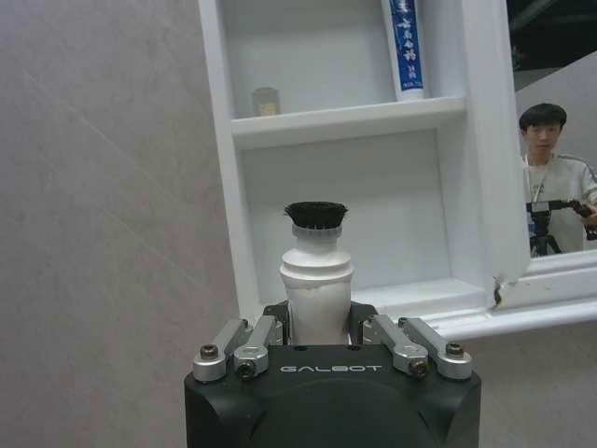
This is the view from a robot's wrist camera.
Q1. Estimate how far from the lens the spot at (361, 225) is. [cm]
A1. Approximately 49.6 cm

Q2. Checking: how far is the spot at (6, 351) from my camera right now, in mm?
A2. Approximately 469 mm

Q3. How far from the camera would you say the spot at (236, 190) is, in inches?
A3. Approximately 15.2 in

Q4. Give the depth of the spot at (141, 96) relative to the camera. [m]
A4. Approximately 0.474 m

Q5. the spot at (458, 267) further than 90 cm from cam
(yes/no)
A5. No

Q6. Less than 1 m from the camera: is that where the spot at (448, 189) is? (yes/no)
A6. Yes

